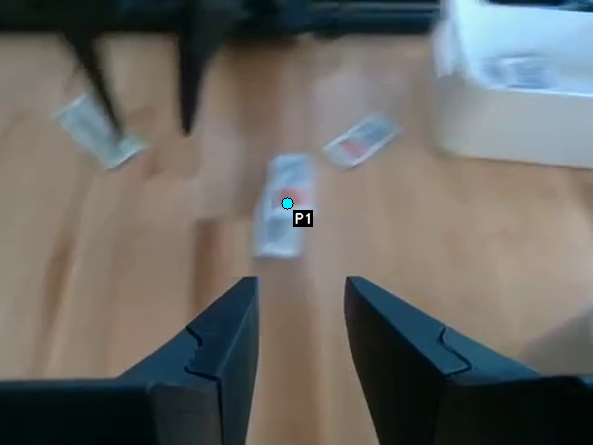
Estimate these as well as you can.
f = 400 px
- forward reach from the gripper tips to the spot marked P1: 206 mm.
